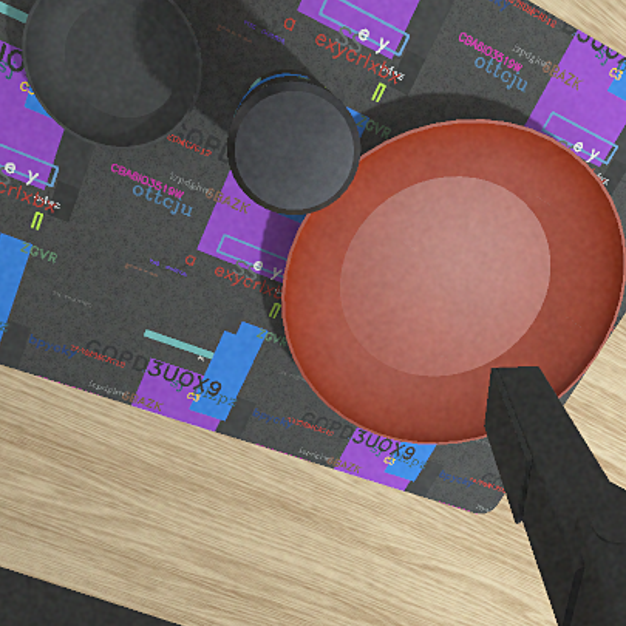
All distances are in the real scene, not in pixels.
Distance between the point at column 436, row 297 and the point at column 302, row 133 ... 8.5 inches
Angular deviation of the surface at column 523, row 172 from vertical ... 63 degrees
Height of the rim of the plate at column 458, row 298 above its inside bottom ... 1.2 inches
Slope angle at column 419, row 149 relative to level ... 33 degrees
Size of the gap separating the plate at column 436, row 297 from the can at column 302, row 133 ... 0.4 inches
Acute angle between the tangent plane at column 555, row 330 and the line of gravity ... 63 degrees
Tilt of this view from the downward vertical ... 26 degrees
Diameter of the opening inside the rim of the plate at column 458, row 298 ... 9.8 inches
